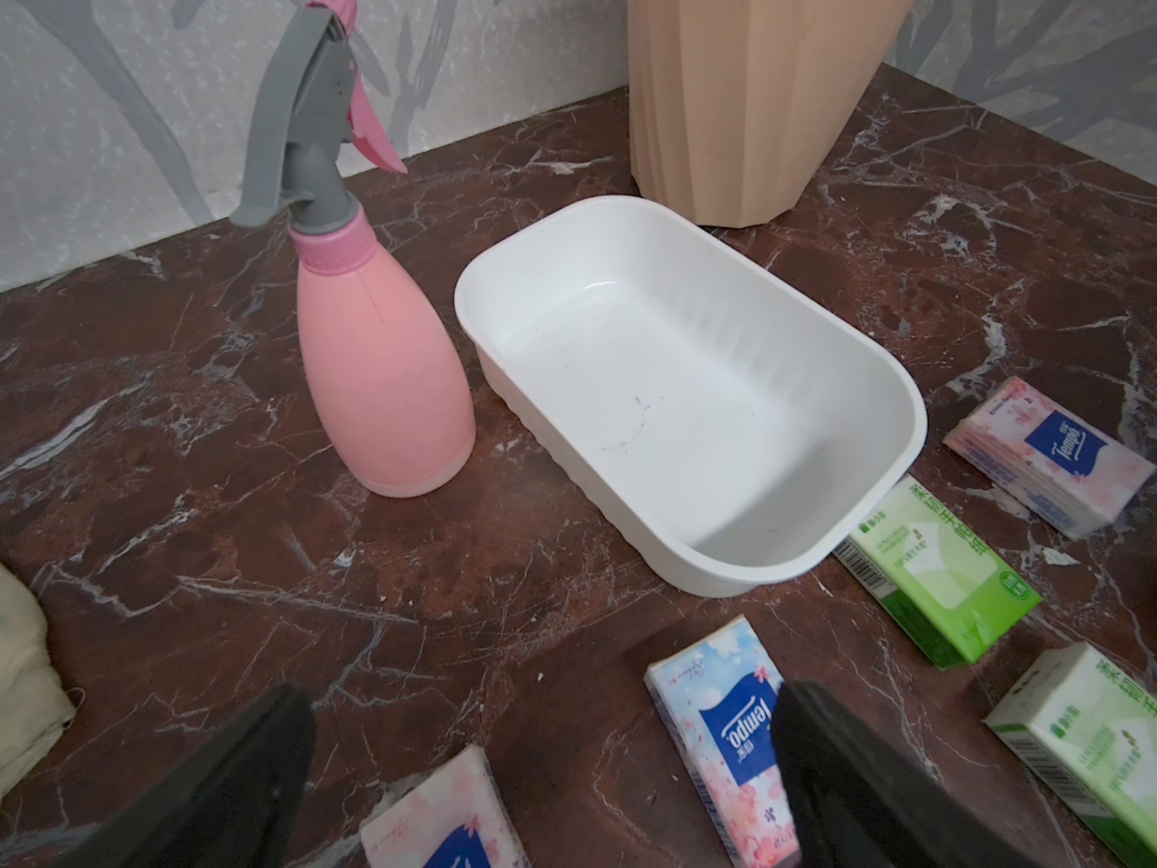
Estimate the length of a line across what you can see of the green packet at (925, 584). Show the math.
Physical size ≈ 5.6 cm
Edge pixels: (893, 617), (975, 535)
Size in pixels = sqrt((975 - 893)^2 + (617 - 535)^2) = 116 px
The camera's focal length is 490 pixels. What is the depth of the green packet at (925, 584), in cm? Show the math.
Depth = focal length * physical size / size in pixels = 490 * 5.6 / 116 = 23.7 cm
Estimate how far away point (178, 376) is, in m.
0.350
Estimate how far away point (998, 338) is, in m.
0.347
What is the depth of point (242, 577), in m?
0.270
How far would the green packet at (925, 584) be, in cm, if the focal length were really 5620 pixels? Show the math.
Depth = focal length * physical size / size in pixels = 5620 * 5.6 / 116 = 271.3 cm
